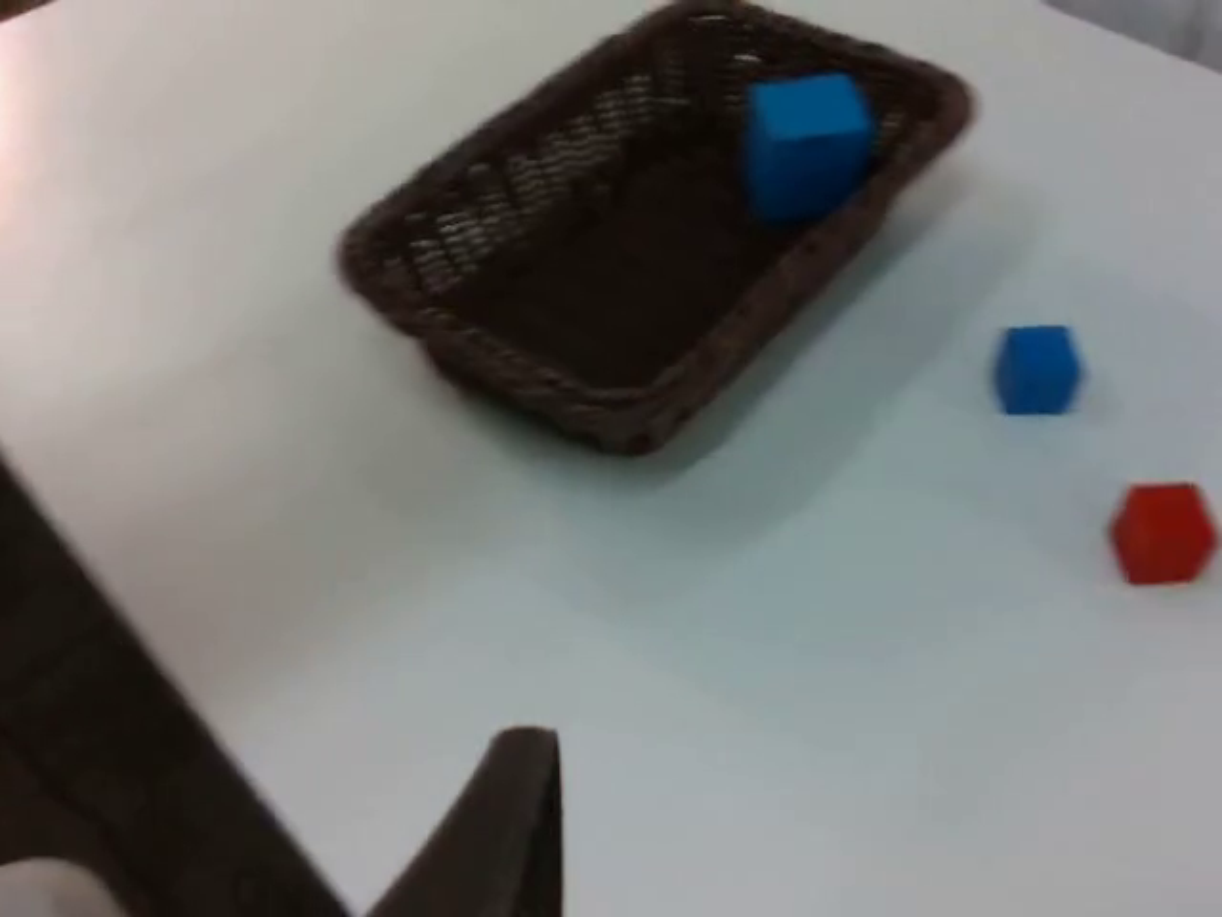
Of the two objects, the big blue block seen at column 808, row 125 and the small blue block seen at column 1037, row 373, the one that is longer in reality is the big blue block.
Answer: to be horizontally centred in the photo, the big blue block seen at column 808, row 125 moves left.
Answer: to be horizontally centred in the photo, the small blue block seen at column 1037, row 373 moves left.
Taking the basket seen at column 579, row 262 as reference, the big blue block seen at column 808, row 125 appears on the right side in the photo.
The way the big blue block seen at column 808, row 125 must go, vertically in the frame, to land at the small blue block seen at column 1037, row 373 is down.
